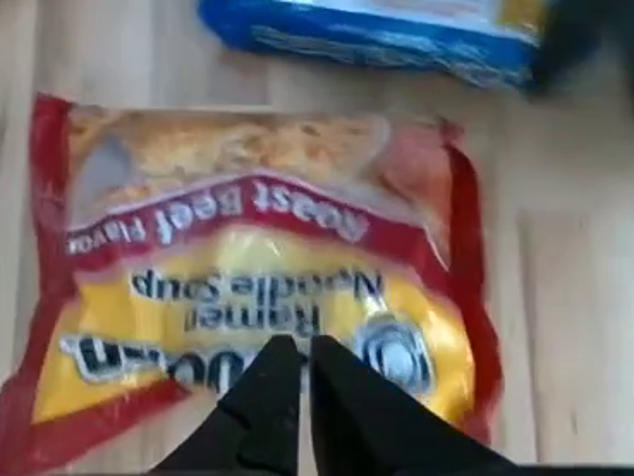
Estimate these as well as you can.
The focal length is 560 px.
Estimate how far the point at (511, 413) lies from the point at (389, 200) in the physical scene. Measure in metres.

0.090 m

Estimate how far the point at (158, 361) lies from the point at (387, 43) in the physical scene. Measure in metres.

0.127 m

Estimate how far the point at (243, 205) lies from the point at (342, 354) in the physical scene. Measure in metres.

0.070 m

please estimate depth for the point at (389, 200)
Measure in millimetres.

160 mm

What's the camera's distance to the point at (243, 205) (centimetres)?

15.3 cm

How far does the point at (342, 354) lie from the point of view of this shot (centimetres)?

9.4 cm

